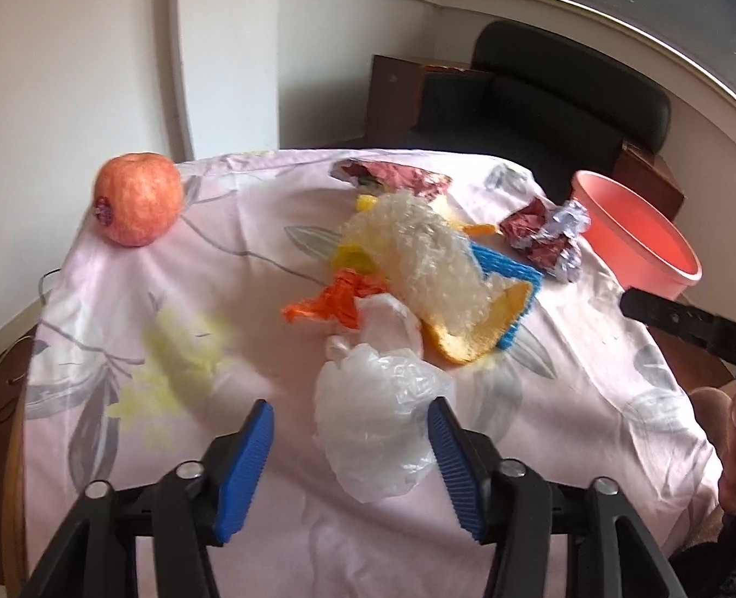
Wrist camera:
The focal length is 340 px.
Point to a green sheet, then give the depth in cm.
green sheet not found
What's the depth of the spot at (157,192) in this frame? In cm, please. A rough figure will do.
about 21 cm
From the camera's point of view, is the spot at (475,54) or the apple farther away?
the spot at (475,54)
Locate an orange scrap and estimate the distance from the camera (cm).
(325,302), 17 cm
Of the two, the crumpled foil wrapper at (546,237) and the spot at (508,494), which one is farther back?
the crumpled foil wrapper at (546,237)
